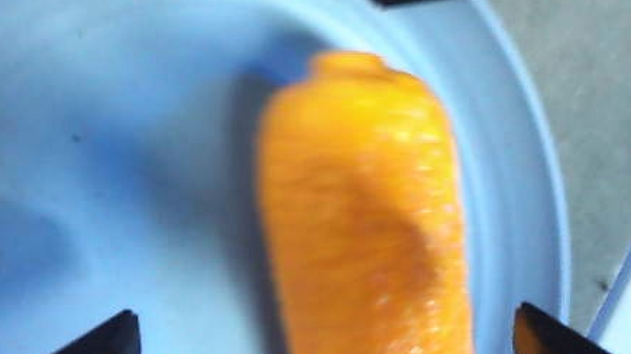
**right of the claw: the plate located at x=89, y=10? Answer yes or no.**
no

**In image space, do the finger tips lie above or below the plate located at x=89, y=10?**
below

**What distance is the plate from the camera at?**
175 millimeters

